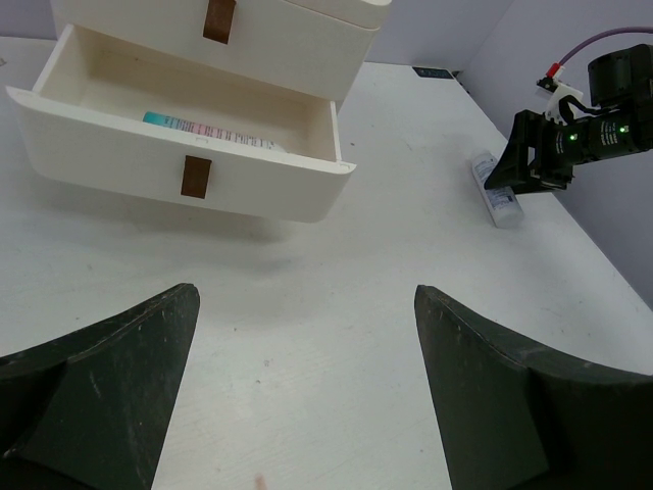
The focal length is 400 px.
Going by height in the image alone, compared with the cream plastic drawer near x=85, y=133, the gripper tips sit lower.
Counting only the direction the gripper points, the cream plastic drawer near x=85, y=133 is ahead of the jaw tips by 0.169 m.
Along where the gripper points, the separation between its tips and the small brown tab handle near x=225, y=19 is 0.256 m.
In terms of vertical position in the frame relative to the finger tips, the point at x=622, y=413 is further down.
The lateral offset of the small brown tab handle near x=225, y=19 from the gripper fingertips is 0.070 m to the left.
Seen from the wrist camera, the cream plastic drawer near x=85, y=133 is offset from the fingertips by 0.168 m to the left.
